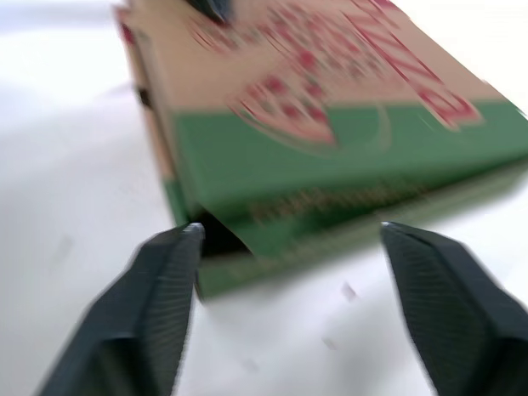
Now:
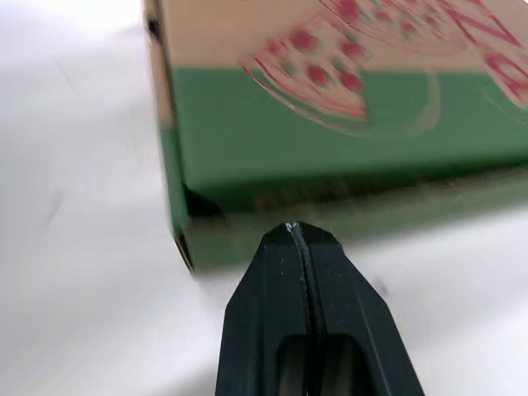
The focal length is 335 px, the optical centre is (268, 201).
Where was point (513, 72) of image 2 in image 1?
[441, 103]
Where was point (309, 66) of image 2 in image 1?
[284, 105]
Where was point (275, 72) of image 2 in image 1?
[256, 111]
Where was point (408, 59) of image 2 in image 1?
[360, 96]
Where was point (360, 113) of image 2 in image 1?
[329, 139]
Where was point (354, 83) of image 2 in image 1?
[321, 117]
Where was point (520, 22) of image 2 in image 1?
[440, 65]
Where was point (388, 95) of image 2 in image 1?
[349, 124]
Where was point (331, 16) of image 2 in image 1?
[294, 65]
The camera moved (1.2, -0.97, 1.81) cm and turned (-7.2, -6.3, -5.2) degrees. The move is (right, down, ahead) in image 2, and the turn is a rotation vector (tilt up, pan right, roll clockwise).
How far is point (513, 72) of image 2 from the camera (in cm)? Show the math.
Same point in image 1: (441, 103)
Lens distortion: small
With the camera's turn undone = (441, 103) rotated by (7.2, 6.3, 5.2) degrees = (512, 67)
Shift in y = 67 - 72 = -5 px, too small to triangulate
Depth by eye: about 15.2 cm
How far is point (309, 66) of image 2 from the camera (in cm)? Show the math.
Same point in image 1: (284, 105)
Lens distortion: small
With the camera's turn undone = (284, 105) rotated by (7.2, 6.3, 5.2) degrees = (334, 60)
Shift in x = 334 - 309 = 25 px
Pixels from centre = 334 - 268 = 66 px
Depth = (focal length * move right - pixels from centre * move ahead) / shift = (335 * 1.2 - 66 * 1.81) / 25 = (402 - 119.46) / 25 = 282.54 / 25 = 11.3 cm
